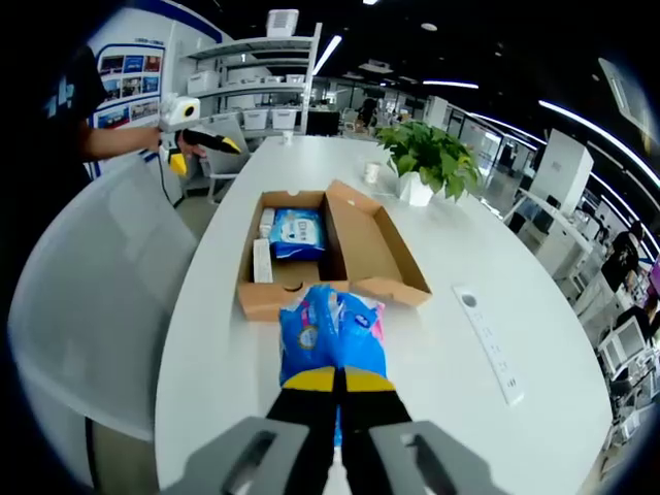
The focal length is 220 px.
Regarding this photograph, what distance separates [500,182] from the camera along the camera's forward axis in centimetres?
413.1

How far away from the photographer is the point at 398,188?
752 millimetres

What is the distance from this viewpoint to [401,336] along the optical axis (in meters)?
0.340

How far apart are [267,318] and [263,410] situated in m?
0.143

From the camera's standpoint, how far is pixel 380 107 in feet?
16.051

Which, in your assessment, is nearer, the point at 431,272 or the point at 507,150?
the point at 431,272

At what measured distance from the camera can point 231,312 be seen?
325 millimetres

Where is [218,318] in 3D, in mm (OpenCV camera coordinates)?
(-200, 86, 312)

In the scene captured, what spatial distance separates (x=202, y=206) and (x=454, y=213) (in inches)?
91.70

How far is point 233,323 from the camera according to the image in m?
0.311

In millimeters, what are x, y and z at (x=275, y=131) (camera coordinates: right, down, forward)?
(-667, -1411, 1904)

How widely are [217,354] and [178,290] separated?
0.647 ft

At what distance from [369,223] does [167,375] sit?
51.9 cm

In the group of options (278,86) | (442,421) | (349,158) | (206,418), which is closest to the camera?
(206,418)

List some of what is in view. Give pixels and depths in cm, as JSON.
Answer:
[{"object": "blue soft pack", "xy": [332, 332], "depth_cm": 12.6}]

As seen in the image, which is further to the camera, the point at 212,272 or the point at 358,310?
the point at 212,272

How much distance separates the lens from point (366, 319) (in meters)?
0.142

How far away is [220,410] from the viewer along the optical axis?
0.678 feet
